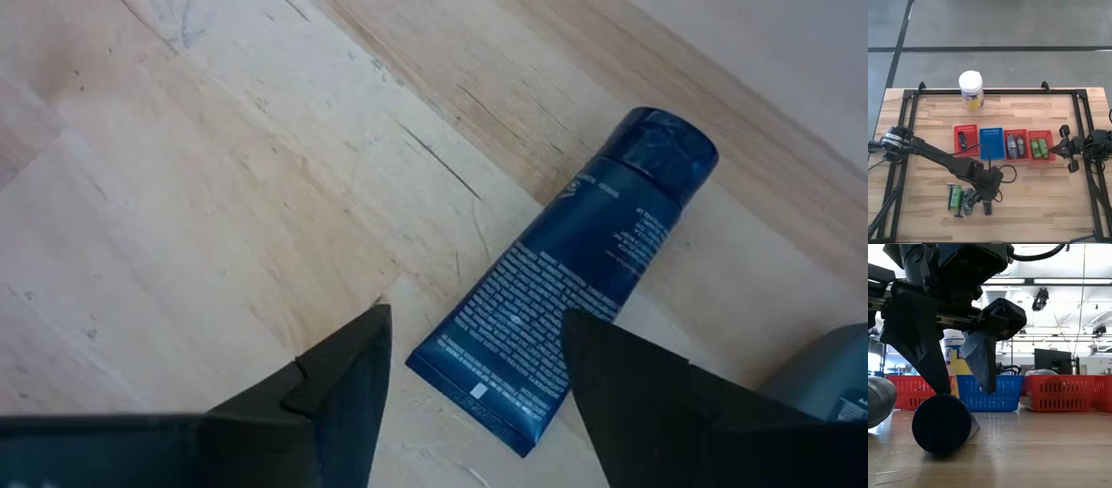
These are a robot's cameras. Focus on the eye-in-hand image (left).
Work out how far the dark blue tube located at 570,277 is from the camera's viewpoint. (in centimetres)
13.0 centimetres.
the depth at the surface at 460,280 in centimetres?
15.7 centimetres.
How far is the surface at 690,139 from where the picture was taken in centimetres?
12.5 centimetres.
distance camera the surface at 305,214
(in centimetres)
16.5 centimetres.
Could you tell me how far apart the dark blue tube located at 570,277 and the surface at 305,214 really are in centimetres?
9.8 centimetres.
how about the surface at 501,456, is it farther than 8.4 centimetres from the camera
Yes.
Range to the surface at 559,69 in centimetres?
16.8 centimetres.
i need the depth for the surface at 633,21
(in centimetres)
16.9 centimetres.
